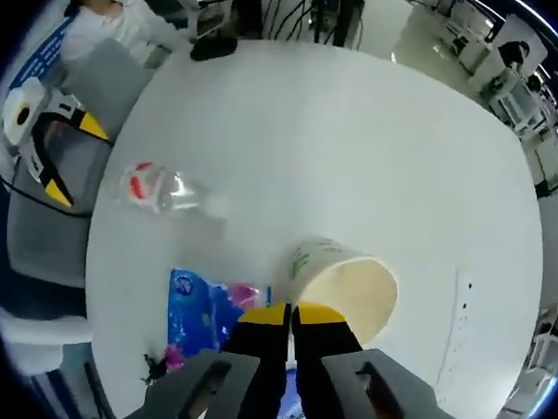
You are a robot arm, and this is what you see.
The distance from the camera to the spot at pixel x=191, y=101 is 27.7 centimetres.
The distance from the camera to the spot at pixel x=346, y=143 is 25.3 centimetres.
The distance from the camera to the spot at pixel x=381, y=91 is 28.9 centimetres.
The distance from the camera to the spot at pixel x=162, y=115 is 27.1 centimetres.
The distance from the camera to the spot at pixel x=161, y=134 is 26.0 centimetres.
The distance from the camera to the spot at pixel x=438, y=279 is 20.3 centimetres.
